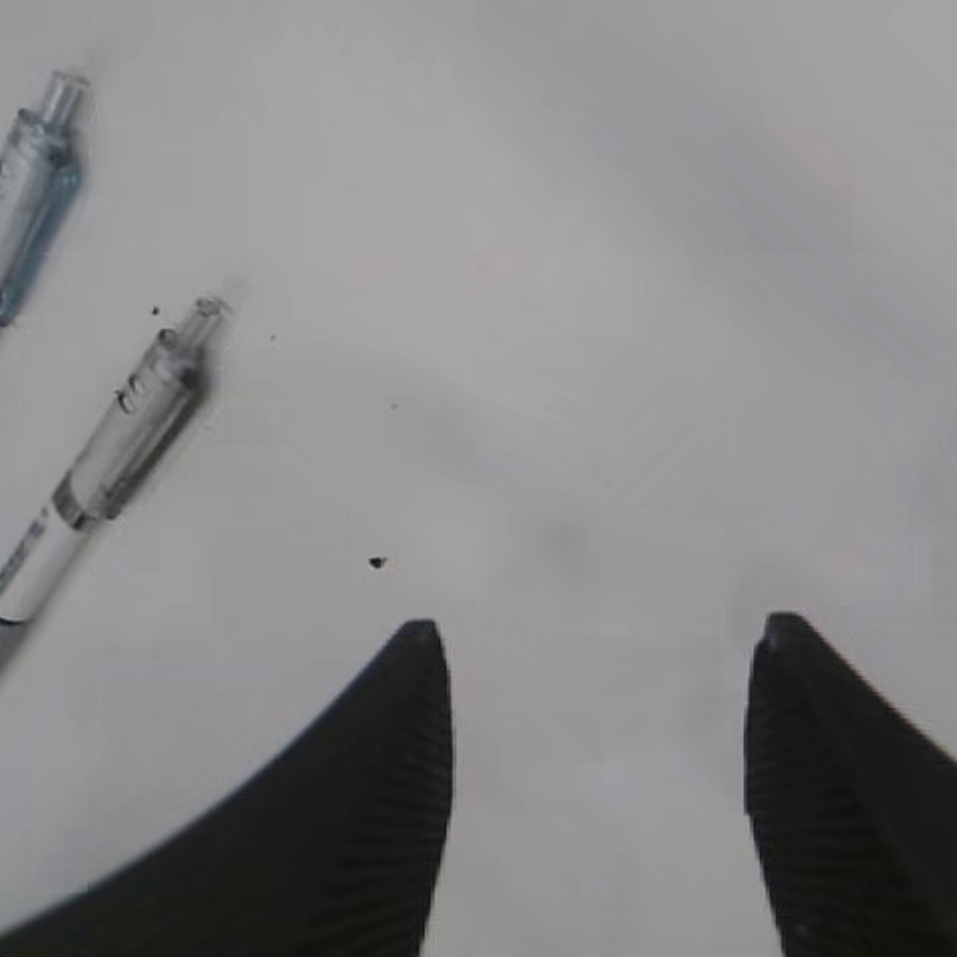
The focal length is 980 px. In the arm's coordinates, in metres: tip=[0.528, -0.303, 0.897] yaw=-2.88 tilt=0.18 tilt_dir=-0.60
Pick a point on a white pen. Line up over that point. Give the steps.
White pen: pixel (152, 407)
Where the gripper would land: (638, 419)
Error right in the picture ≈ -0.110 m
Error up in the picture ≈ 0.003 m
Picture right, in the arm's axes = (cos(yaw), sin(yaw)) = (cos(-2.88), sin(-2.88)) = (-0.966, -0.259)
Picture up, in the arm's axes = (-sin(yaw), cos(yaw)) = (0.259, -0.966)
Move = error right × picture right + error up × picture up = -0.110 × (-0.966, -0.259) + 0.003 × (0.259, -0.966) = (0.107, 0.026) m
New position = tip + move = (0.528, -0.303) + (0.107, 0.026) = (0.635, -0.277) m
Length of the move = √(0.107² + 0.026²) = 0.110 m
Lined up before moving (within 0.02 m)? 0.110 ≥ 0.02, so no
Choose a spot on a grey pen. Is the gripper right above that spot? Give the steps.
Grey pen: pixel (32, 184)
Where the gripper would land: (638, 419)
Error right in the picture ≈ -0.136 m
Error up in the picture ≈ 0.051 m
Picture right, in the arm's axes = (cos(yaw), sin(yaw)) = (cos(-2.88), sin(-2.88)) = (-0.966, -0.259)
Picture up, in the arm's axes = (-sin(yaw), cos(yaw)) = (0.259, -0.966)
Move = error right × picture right + error up × picture up = -0.136 × (-0.966, -0.259) + 0.051 × (0.259, -0.966) = (0.145, -0.014) m
New position = tip + move = (0.528, -0.303) + (0.145, -0.014) = (0.673, -0.317) m
Length of the move = √(0.145² + (-0.014)²) = 0.146 m
Lined up (within 0.02 m)? 0.146 ≥ 0.02, so no
